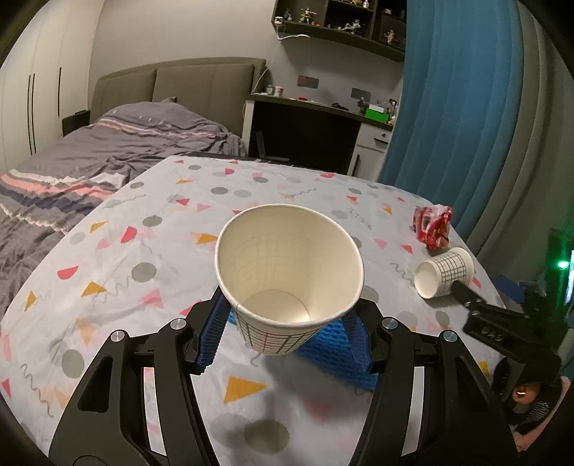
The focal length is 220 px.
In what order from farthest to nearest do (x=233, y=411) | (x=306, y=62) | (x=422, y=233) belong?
(x=306, y=62)
(x=422, y=233)
(x=233, y=411)

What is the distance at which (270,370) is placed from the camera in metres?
0.149

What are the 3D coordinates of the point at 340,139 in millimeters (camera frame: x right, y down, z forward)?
(364, -571, 1294)

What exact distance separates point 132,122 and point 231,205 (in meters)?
1.390

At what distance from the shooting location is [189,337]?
0.227ft

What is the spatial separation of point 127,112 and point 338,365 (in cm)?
178.4

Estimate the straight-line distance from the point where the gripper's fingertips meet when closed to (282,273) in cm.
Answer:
0.7

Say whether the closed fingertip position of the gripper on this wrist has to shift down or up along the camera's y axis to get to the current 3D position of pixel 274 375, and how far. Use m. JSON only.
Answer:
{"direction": "down", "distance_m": 0.083}

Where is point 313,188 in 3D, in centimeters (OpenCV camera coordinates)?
(6.1, -8.4, 45.4)

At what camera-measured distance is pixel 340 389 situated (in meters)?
0.140

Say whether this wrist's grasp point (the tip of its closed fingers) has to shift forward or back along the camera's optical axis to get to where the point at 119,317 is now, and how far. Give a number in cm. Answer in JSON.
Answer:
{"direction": "forward", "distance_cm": 2.0}

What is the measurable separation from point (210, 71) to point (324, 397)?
5.933 ft

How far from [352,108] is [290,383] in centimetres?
189.2

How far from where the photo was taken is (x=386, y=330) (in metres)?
0.068

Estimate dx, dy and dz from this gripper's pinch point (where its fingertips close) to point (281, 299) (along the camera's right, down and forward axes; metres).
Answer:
(-0.002, 0.012, 0.009)

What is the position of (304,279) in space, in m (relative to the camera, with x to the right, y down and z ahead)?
(0.012, 0.031, 0.130)

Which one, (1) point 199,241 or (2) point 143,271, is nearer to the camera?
(2) point 143,271

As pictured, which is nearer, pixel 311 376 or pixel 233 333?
pixel 311 376

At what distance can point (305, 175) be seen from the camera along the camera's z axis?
1.680 ft

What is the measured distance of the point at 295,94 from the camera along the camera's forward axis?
5.030ft

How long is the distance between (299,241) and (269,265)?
0.025 metres

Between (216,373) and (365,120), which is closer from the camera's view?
(216,373)

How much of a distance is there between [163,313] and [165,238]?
113mm

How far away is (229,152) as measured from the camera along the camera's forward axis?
1160 millimetres

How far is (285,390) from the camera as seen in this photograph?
0.136 metres

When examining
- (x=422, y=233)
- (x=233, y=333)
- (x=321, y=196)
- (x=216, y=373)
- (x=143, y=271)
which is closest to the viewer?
(x=216, y=373)

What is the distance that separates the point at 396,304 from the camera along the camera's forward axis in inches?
8.87
